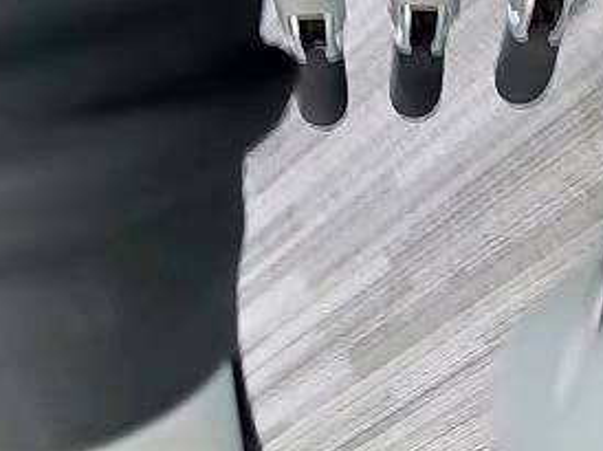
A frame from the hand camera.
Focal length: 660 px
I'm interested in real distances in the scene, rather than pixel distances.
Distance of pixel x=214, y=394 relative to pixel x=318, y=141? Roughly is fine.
About 66 centimeters.

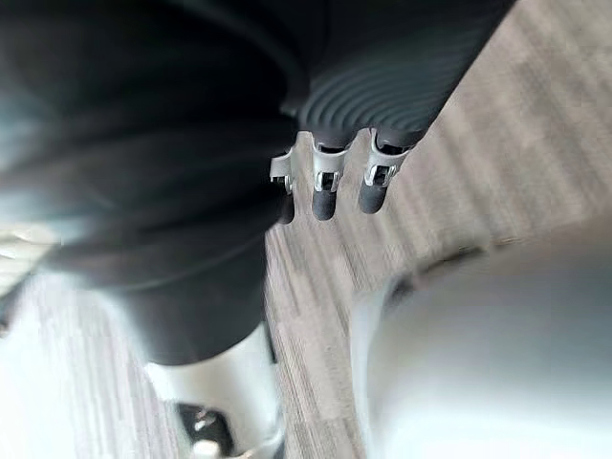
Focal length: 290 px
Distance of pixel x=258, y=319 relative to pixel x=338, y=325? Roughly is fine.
About 59 centimeters.

